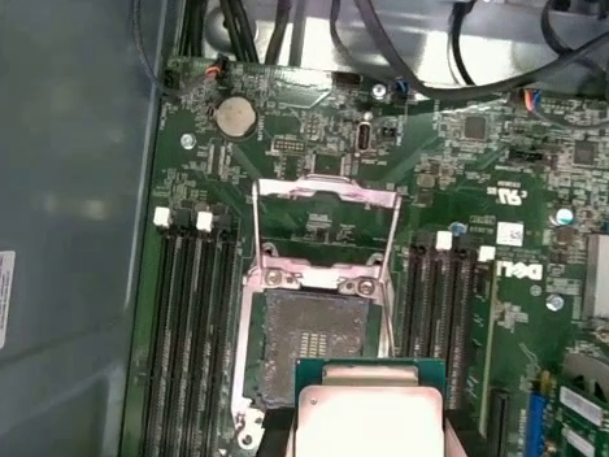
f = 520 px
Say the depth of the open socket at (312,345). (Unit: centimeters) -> 25.9
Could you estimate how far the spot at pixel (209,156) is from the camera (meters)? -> 0.267
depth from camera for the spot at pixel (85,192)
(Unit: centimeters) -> 20.5
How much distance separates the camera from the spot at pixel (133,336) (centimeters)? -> 26.6
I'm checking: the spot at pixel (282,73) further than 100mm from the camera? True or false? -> True
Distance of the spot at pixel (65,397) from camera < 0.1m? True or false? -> False
